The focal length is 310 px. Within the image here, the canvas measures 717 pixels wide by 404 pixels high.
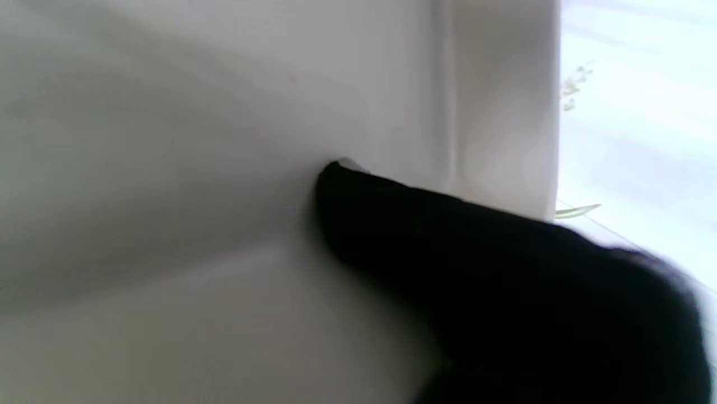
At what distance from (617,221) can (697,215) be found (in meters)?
0.046

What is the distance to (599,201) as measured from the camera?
253mm

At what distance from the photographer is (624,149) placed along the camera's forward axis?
0.244 meters

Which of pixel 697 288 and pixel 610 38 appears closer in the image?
pixel 697 288

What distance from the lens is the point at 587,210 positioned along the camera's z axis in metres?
0.258

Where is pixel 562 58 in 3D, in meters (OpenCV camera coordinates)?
(0.189, -0.130, 0.270)

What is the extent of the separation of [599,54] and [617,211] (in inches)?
5.22

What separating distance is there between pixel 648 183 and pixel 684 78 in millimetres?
80

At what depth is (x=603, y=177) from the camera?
25.2 cm

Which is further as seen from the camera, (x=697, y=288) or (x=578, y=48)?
(x=578, y=48)

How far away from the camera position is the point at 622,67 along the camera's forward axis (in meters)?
0.245

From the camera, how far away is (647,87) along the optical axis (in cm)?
23.5

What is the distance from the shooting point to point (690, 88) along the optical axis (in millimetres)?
221

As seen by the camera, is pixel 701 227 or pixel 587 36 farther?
pixel 587 36

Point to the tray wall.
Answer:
(196, 139)

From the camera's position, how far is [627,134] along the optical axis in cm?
24.3

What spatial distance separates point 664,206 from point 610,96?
96 millimetres

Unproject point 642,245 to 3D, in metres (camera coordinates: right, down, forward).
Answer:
(0.229, 0.032, 0.237)
